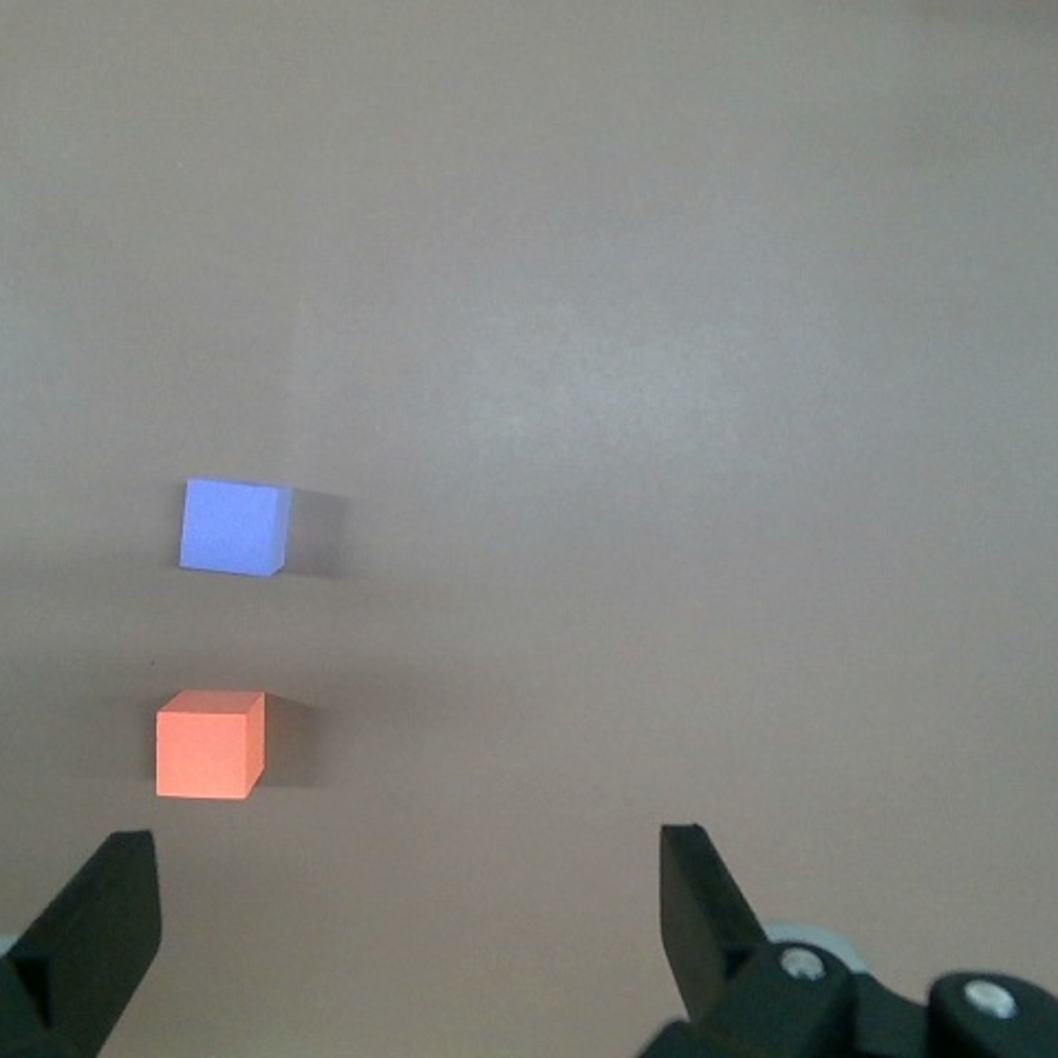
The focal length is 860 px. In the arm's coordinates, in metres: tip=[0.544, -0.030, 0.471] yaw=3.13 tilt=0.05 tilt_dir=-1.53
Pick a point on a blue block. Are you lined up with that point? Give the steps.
Blue block: at (236, 519)
Spot straight below the gripper: (447, 568)
Gap right in the picture ≈ -0.137 m
Gap up in the picture ≈ 0.042 m
Picture right, in the arm's axes = (cos(yaw), sin(yaw)) = (cos(3.13), sin(3.13)) = (-1.000, 0.012)
Picture up, in the arm's axes = (-sin(yaw), cos(yaw)) = (-0.012, -1.000)
Move = gap right × picture right + gap up × picture up = -0.137 × (-1.000, 0.012) + 0.042 × (-0.012, -1.000) = (0.136, -0.044) m
New position = tip + move = (0.544, -0.030) + (0.136, -0.044) = (0.680, -0.074) m
Distance to move = √(0.136² + (-0.044)²) = 0.143 m
Lined up (within 0.02 m)? 0.143 ≥ 0.02, so no
